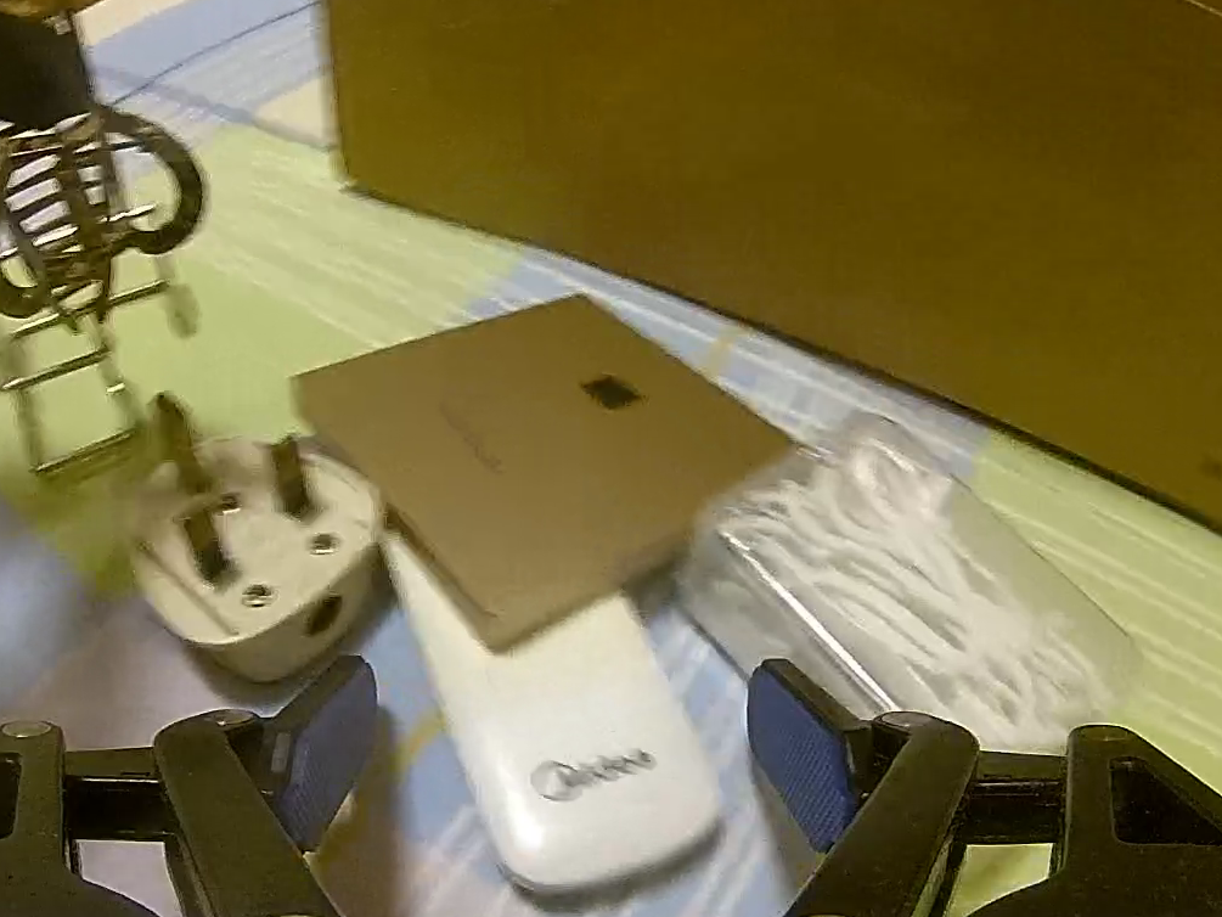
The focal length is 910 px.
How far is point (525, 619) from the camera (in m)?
0.162
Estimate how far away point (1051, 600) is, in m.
0.160
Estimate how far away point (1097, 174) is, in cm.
16.8
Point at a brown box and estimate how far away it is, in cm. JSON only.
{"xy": [546, 454], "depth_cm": 19.2}
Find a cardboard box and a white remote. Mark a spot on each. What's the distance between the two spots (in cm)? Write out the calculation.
Cardboard box: at (951, 107), depth ≈ 17.8 cm
White remote: at (593, 783), depth ≈ 14.4 cm
Gap across the image ≈ 15.4 cm
Depth gap = 17.8 − 14.4 = 3.4 cm
Straight-line distance = √(gap across the image² + depth gap²) = √(15.4² + 3.4²) = 15.8 cm
